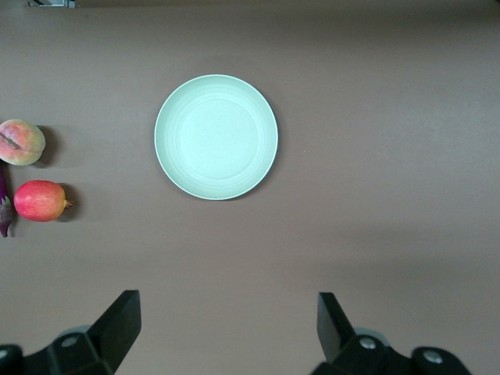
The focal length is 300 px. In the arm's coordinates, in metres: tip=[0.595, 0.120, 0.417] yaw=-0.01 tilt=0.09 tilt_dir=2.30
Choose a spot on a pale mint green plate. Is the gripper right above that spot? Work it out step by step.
Pale mint green plate: pixel (216, 129)
Spot straight below the gripper: (257, 209)
Offset right in the image ≈ -0.078 m
Offset up in the image ≈ 0.152 m
Image right, in the arm's axes = (cos(yaw), sin(yaw)) = (cos(-0.01), sin(-0.01)) = (1.000, -0.010)
Image up, in the arm's axes = (-sin(yaw), cos(yaw)) = (0.010, 1.000)
Move = offset right × image right + offset up × image up = -0.078 × (1.000, -0.010) + 0.152 × (0.010, 1.000) = (-0.076, 0.153) m
New position = tip + move = (0.595, 0.120) + (-0.076, 0.153) = (0.519, 0.273) m
Length of the move = √((-0.076)² + 0.153²) = 0.171 m
Lined up (within 0.02 m)? 0.171 ≥ 0.02, so no
